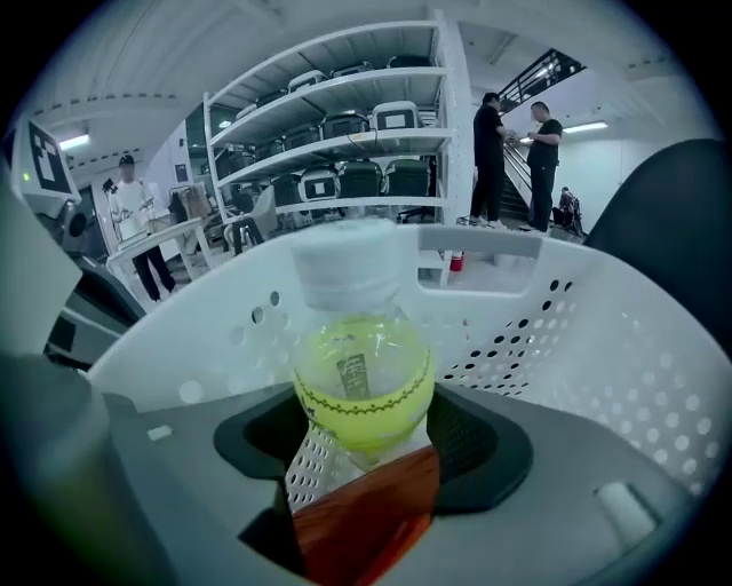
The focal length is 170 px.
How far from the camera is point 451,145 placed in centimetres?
93.4

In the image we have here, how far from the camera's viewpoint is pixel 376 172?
3.250 ft

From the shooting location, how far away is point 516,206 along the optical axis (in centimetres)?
270.5

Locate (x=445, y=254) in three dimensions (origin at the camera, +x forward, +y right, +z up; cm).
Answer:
(110.9, 53.9, 30.0)

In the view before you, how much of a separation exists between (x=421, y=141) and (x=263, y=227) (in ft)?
3.62

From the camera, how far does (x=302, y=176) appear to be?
3.666ft

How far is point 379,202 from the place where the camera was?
1.03m

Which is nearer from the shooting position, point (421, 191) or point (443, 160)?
point (421, 191)

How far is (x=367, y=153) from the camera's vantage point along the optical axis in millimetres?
1165

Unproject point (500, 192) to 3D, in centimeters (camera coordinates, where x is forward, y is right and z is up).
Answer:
(138.8, 140.7, 111.4)

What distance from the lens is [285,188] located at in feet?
3.98

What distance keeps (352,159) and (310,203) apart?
68.2cm

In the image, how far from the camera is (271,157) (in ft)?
3.09

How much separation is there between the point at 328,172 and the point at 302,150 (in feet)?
0.82

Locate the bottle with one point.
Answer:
(364, 377)

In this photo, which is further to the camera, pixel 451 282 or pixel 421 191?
pixel 451 282

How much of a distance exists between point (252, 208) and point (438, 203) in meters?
1.54

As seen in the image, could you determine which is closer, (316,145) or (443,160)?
(316,145)

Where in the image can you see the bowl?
(359, 516)
